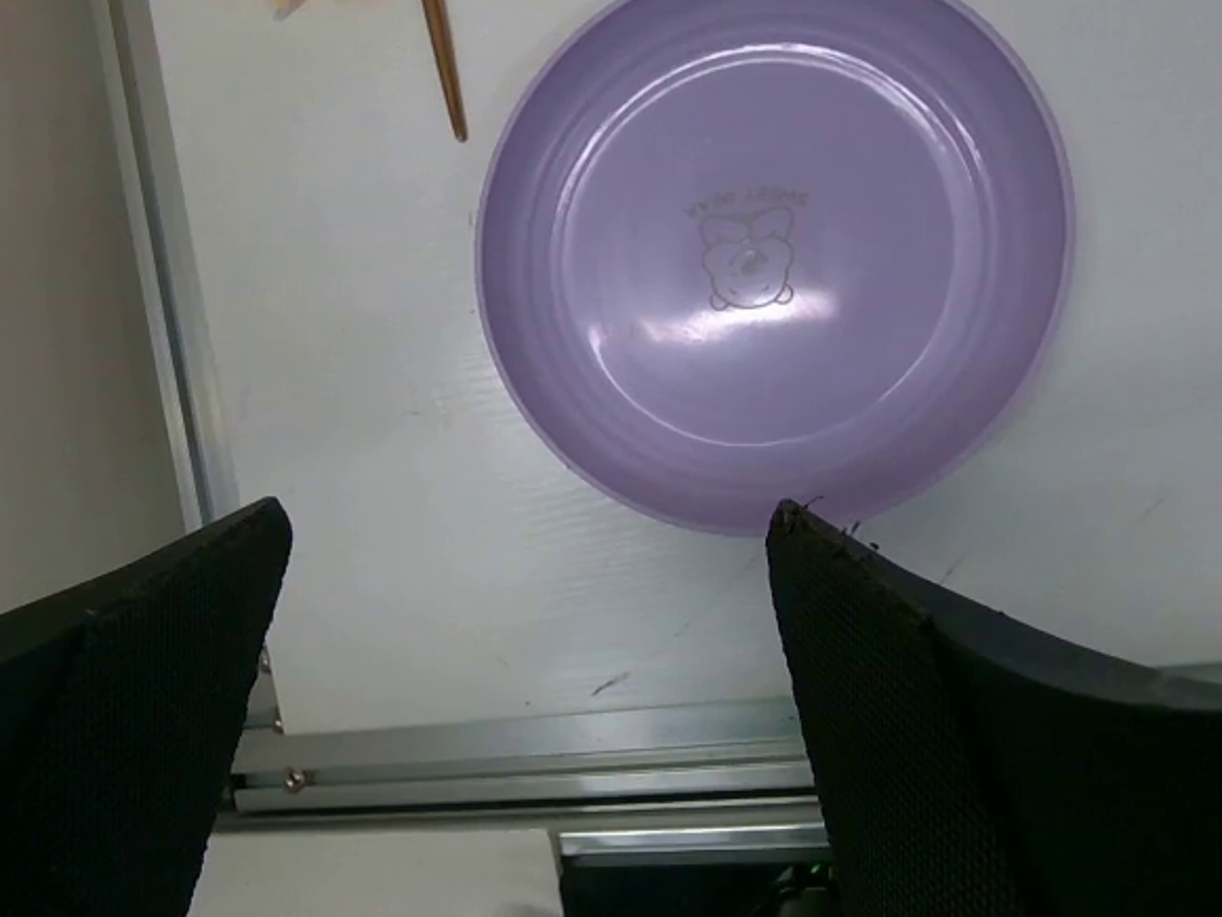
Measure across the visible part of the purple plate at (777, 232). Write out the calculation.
Real size ≈ 20.2 cm
Edges: (478, 278), (1070, 202)
Size in pixels = √((1070 - 478)² + (278 - 202)²) = 597 px
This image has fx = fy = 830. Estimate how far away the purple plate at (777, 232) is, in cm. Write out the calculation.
Depth = focal length · real size / size in pixels = 830 · 20.2 / 597 = 28.1 cm
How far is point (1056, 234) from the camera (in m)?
0.265
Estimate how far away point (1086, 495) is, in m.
0.278
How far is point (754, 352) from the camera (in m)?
0.306
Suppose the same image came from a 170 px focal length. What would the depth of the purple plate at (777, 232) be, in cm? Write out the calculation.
Depth = focal length · real size / size in pixels = 170 · 20.2 / 597 = 5.8 cm
